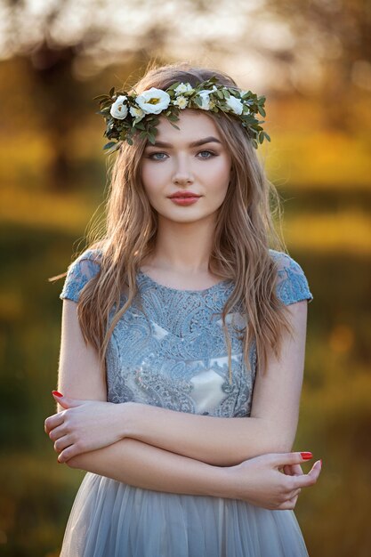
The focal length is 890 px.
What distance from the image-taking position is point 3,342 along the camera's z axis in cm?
587

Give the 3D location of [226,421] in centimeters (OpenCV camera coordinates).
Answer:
(11, 38, 237)

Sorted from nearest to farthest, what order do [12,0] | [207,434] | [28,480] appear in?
1. [207,434]
2. [28,480]
3. [12,0]

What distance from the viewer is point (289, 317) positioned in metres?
2.50

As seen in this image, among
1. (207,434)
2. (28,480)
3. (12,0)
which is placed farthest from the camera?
(12,0)

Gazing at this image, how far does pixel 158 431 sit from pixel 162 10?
4.17 m

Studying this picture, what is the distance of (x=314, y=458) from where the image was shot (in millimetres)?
5164

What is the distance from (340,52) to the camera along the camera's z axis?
598 centimetres

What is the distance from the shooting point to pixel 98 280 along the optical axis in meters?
2.56

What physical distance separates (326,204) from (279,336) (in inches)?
148

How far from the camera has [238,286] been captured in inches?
100

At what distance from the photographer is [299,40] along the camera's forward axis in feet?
19.5

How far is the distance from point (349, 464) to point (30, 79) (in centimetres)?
339

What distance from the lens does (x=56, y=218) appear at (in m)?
6.24

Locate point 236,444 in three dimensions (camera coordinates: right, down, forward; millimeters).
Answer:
(134, 440, 2359)

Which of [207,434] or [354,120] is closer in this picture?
[207,434]

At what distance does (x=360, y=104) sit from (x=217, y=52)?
112cm

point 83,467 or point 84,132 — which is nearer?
point 83,467

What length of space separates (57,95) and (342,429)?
3.04m

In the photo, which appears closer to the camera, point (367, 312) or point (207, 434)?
point (207, 434)

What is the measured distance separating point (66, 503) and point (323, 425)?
5.28ft

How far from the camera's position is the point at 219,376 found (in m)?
2.43

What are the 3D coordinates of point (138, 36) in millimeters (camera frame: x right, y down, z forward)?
(-312, -1599, 5891)
